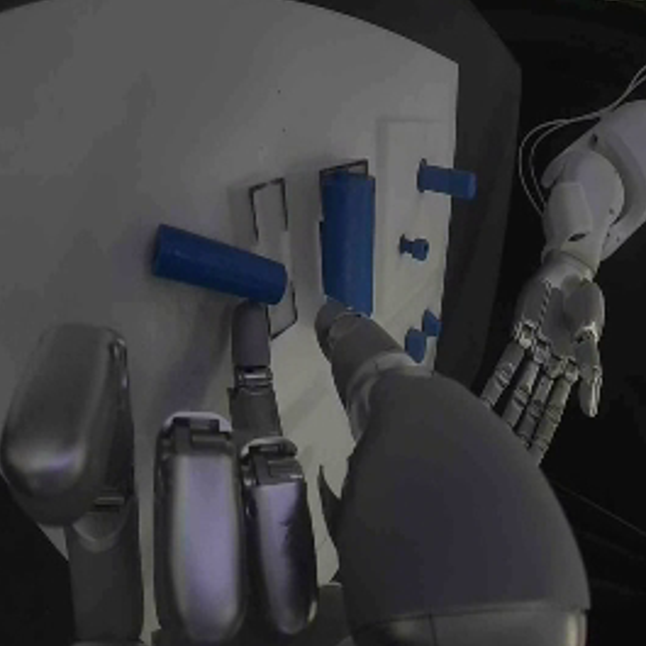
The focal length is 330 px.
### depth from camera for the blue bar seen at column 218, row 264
I'd estimate 12.1 cm.

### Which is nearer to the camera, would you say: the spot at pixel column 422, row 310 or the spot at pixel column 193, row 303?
The spot at pixel column 193, row 303 is in front.

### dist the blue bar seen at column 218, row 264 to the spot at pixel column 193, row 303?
That's roughly 2.2 cm.

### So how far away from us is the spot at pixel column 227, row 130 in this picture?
Around 12.9 cm.

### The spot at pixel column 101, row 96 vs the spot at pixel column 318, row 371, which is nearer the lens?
The spot at pixel column 101, row 96 is the nearer one.

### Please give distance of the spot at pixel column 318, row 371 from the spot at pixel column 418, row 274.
They're about 13.8 cm apart.

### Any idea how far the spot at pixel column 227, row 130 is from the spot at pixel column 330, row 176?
4.9 cm

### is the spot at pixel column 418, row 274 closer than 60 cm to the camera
yes

